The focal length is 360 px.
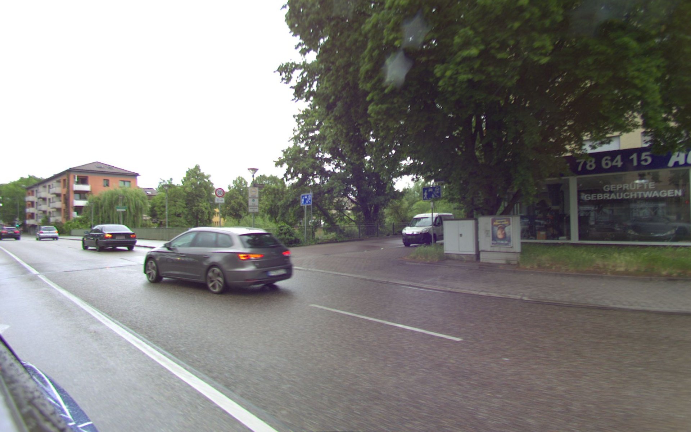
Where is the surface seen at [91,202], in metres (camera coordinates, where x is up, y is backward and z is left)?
(1.83, -56.74, 39.20)

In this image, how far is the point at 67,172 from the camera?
65.6 m

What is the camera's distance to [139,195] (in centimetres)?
5961

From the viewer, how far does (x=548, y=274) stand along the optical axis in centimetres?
966

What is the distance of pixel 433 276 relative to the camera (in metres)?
10.2

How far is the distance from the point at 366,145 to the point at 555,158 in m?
6.32

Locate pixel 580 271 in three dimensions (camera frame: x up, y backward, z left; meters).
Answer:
(-1.45, -9.43, -6.31)

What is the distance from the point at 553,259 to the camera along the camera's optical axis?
1060cm

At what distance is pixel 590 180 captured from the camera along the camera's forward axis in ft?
62.5

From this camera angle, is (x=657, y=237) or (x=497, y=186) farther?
(x=657, y=237)

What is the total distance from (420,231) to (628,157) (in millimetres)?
9345

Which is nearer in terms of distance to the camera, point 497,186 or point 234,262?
point 234,262

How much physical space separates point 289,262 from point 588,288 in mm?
6694

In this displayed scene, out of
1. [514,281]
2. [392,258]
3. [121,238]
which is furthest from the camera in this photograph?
[121,238]

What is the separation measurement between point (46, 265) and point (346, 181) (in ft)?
56.9

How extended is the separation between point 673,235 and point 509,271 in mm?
9068

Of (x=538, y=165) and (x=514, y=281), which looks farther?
(x=538, y=165)

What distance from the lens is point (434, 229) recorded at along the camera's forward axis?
64.4 feet

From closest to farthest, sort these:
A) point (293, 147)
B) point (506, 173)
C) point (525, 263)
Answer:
1. point (525, 263)
2. point (506, 173)
3. point (293, 147)

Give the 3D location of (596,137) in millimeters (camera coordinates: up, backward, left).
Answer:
(3155, -15082, -10755)

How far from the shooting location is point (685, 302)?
6.77 meters

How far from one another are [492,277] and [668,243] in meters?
9.85

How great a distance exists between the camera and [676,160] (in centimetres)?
1384
